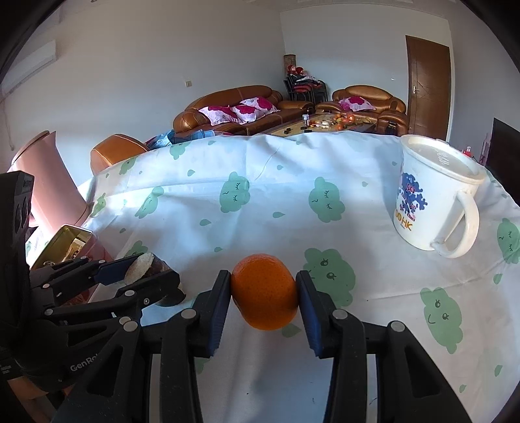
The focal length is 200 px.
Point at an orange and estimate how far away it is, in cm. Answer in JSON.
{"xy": [264, 294], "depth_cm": 9.8}
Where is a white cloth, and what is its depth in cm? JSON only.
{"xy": [260, 376], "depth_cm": 10.4}
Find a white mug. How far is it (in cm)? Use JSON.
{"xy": [421, 197], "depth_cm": 13.3}
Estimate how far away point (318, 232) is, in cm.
19.9
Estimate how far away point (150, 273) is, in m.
0.135
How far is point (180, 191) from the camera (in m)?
0.285
